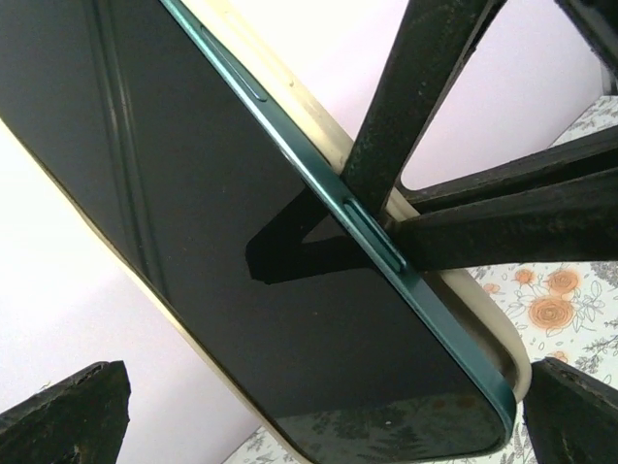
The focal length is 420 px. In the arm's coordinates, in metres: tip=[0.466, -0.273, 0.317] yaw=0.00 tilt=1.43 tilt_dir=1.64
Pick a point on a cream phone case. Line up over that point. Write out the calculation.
Cream phone case: at (491, 329)
Spot straight below the gripper: (348, 411)
Error right in the picture: about 0.038 m
Error up in the picture: about 0.004 m
Picture right, in the arm's axes = (cos(yaw), sin(yaw)) = (cos(0.00), sin(0.00)) = (1.000, 0.000)
Picture up, in the arm's axes = (-sin(yaw), cos(yaw)) = (0.000, 1.000)
Move = error right * picture right + error up * picture up = 0.038 * (1.000, 0.000) + 0.004 * (0.000, 1.000) = (0.038, 0.004) m
Goal = tip + move = (0.466, -0.273) + (0.038, 0.004) = (0.504, -0.269) m
Length of the move = sqrt(0.038^2 + 0.004^2) = 0.038 m
Lined up to begin with (within 0.02 m)? 0.038 >= 0.02, so no
